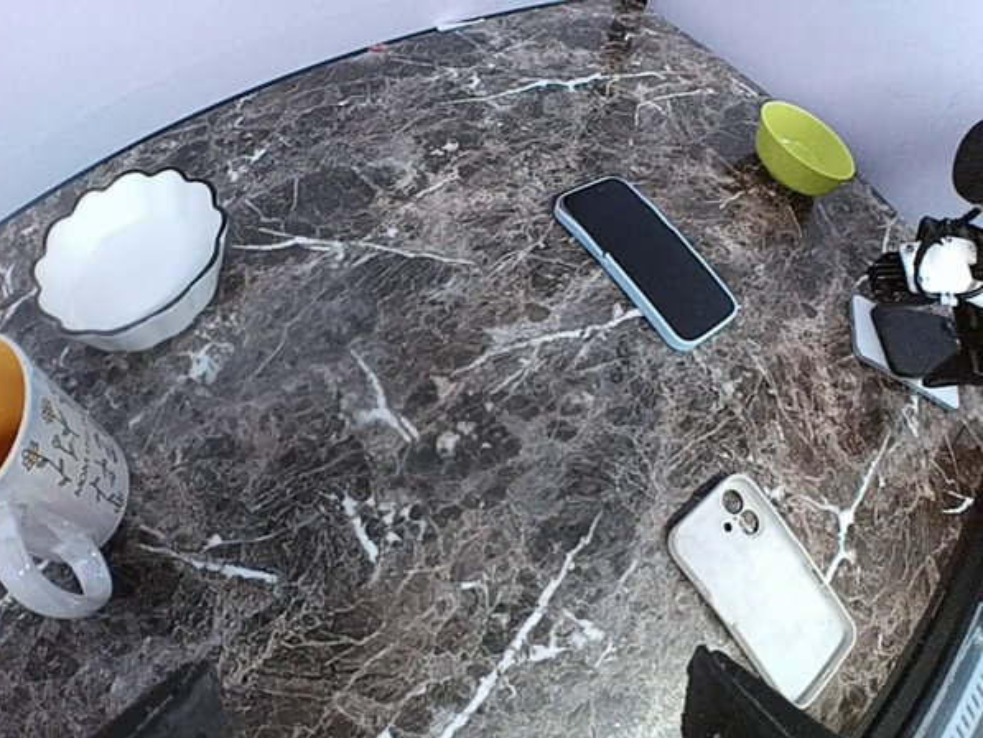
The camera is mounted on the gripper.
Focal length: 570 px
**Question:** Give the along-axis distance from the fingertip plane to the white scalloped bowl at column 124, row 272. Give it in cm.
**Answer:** 28.6

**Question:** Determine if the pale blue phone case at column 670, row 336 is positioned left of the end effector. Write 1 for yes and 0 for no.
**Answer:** 0

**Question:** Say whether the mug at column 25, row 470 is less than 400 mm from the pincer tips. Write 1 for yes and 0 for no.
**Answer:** 1

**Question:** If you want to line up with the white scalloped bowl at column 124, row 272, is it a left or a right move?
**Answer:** left

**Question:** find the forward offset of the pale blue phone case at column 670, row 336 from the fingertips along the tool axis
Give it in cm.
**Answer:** 28.8

